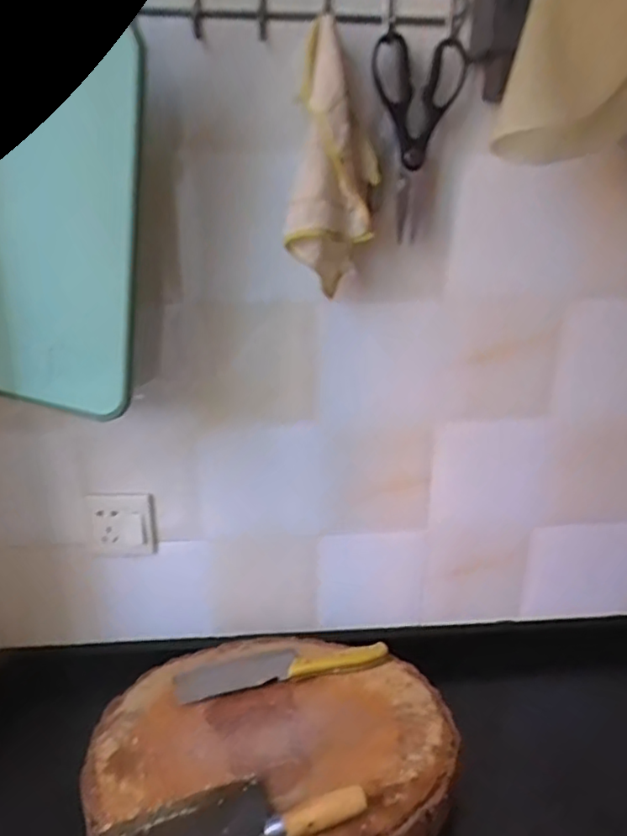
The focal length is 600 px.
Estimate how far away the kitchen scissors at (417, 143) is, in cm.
62.6
